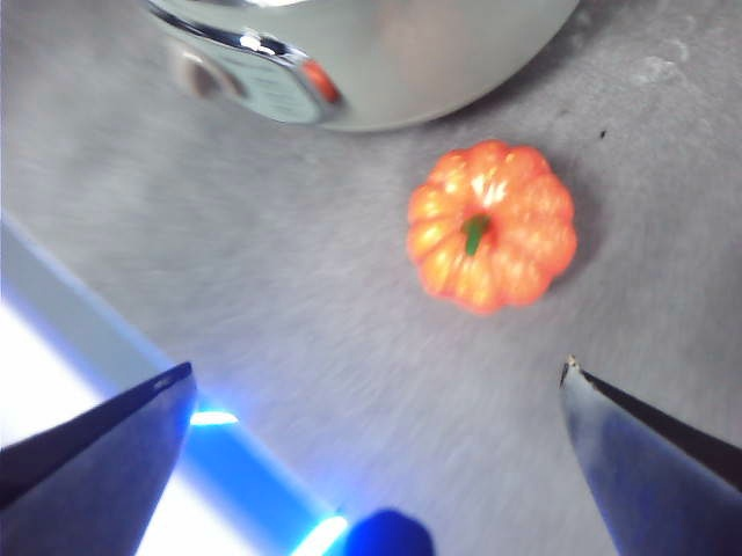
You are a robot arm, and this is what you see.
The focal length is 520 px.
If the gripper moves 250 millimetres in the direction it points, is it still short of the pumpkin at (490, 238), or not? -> No.
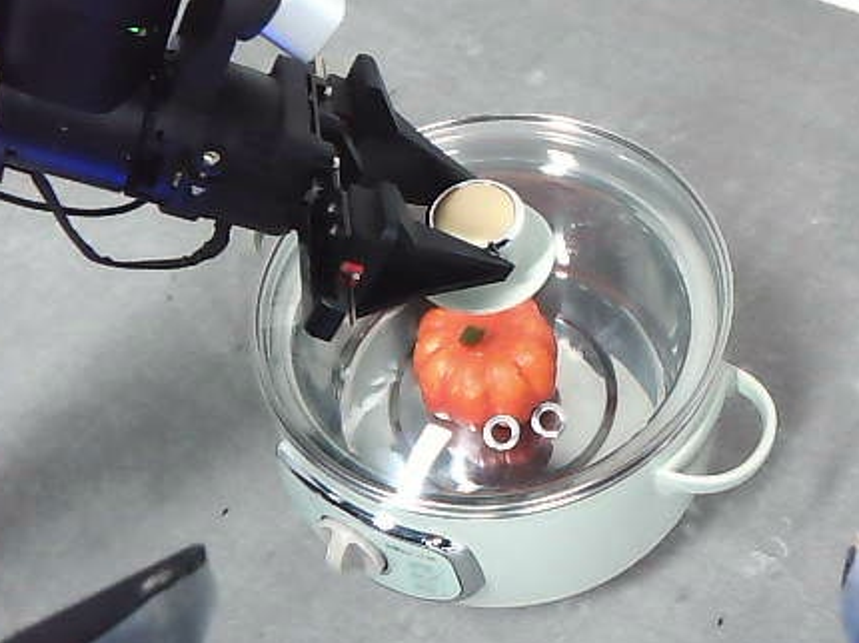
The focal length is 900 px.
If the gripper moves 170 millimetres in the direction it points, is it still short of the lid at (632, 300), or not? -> Yes.
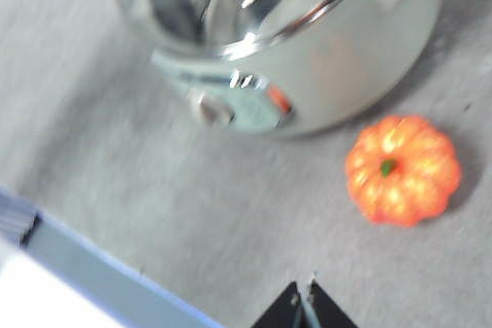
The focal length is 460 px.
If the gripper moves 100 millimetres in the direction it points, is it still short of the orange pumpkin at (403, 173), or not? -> Yes.
